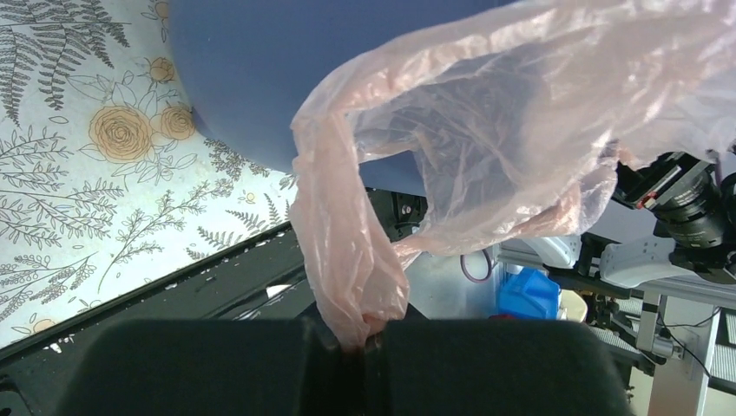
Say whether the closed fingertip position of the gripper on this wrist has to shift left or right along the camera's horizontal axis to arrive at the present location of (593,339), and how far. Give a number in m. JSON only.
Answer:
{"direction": "right", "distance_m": 0.022}

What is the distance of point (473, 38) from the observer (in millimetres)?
93

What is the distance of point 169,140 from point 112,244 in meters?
0.088

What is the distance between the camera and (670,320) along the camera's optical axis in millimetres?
824

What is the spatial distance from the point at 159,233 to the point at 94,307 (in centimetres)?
6.6

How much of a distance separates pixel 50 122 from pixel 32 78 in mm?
26

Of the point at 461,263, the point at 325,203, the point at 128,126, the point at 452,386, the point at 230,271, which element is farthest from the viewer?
the point at 461,263

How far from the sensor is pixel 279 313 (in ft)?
1.288

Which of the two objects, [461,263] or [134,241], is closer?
[134,241]

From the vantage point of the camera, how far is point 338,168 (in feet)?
0.291

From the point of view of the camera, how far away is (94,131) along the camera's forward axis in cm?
25.0

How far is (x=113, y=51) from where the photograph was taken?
254 mm

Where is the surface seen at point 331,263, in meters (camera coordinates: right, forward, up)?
(-0.009, 0.089, -0.012)

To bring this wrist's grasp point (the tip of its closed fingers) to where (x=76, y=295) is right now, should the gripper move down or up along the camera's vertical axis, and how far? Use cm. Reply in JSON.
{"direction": "down", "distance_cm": 3.8}

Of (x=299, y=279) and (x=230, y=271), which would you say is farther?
(x=299, y=279)

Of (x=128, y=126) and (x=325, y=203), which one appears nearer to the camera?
(x=325, y=203)

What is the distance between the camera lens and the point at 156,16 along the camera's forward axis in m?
0.272

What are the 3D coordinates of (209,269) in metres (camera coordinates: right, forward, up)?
(-0.141, 0.327, -0.051)

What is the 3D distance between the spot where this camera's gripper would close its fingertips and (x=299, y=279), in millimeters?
276

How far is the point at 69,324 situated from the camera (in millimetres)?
253

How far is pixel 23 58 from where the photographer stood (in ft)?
0.723

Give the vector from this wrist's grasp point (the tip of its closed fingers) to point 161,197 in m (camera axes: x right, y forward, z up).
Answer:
(-0.161, 0.140, 0.030)

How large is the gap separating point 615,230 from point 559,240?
0.322 ft

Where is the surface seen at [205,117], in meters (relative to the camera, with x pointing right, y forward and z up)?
(-0.120, 0.271, 0.069)

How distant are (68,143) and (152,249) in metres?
0.092

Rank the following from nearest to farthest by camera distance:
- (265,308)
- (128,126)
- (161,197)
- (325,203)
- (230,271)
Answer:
(325,203) → (128,126) → (161,197) → (230,271) → (265,308)

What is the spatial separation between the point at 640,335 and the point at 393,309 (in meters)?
1.007
